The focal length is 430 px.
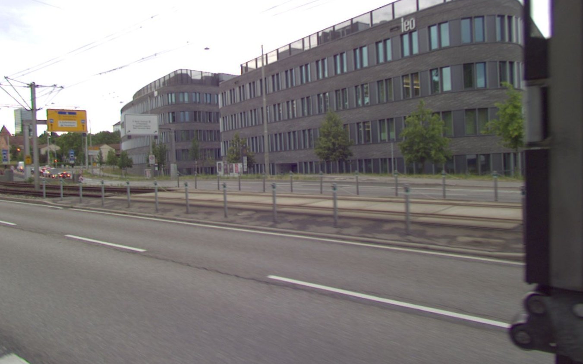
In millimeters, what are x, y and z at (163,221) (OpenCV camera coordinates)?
(-3709, 1120, 12167)

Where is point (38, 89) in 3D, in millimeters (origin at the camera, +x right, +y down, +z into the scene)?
(-18268, -6441, 29158)

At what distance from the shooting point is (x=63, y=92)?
30.4 meters

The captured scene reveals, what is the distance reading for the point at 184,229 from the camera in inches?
429

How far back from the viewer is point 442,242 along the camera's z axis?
8.22 metres

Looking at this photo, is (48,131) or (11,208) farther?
(48,131)

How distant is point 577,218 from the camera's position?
10.8m

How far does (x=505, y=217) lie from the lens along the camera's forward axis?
1055 centimetres

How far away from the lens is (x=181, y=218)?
12.5 meters

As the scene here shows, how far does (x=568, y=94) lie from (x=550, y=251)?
1352 inches

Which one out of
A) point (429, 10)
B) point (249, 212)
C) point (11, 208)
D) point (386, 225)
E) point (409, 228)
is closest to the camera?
point (429, 10)

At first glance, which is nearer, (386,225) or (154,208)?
(386,225)

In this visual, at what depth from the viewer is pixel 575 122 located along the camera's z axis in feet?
115

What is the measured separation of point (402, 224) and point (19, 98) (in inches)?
1143

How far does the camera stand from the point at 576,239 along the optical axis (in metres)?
7.80

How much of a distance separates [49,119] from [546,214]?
157 feet

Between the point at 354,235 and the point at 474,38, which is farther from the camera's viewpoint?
the point at 354,235

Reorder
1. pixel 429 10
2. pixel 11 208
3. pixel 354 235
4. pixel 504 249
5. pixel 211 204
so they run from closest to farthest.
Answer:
pixel 429 10 < pixel 504 249 < pixel 354 235 < pixel 211 204 < pixel 11 208

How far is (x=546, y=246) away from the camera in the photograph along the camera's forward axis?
7.46m

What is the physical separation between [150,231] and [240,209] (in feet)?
12.8

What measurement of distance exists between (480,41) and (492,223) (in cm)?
962

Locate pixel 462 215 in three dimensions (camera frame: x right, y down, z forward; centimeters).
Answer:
(420, 79, 1121)

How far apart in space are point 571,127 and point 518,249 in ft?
109
